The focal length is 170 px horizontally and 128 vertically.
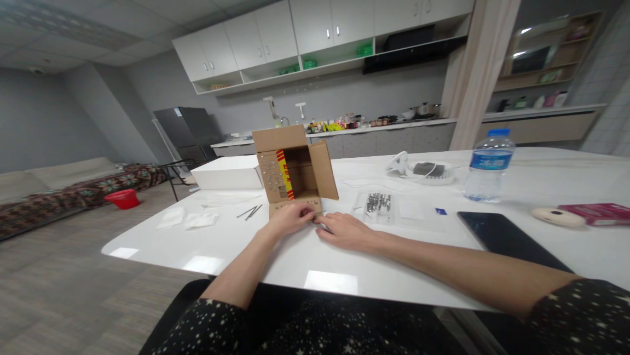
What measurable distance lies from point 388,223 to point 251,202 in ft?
1.484

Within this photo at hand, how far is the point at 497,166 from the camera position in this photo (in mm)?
416

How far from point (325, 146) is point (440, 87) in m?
2.635

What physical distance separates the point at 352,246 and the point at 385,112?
8.642 feet

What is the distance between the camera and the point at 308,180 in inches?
24.73

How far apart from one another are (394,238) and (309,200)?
24.5 cm

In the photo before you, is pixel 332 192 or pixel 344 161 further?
pixel 344 161

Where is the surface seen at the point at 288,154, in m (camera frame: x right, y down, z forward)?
(-0.096, -0.110, 0.615)

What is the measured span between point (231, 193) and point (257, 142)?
410 millimetres

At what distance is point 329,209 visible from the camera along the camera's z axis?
19.84 inches

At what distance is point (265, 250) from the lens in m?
0.321

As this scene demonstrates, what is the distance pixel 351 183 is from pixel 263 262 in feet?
1.514

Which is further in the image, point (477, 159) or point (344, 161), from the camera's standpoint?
point (344, 161)

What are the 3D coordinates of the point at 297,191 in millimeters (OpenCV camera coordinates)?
(-66, 66, 612)

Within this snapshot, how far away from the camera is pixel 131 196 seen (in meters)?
2.443

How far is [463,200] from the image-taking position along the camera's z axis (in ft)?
1.591

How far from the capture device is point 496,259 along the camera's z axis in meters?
0.245

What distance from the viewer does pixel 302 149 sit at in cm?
61.7

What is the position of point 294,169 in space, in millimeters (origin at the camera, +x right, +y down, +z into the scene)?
(-75, -40, 623)

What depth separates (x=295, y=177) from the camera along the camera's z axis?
0.622 m
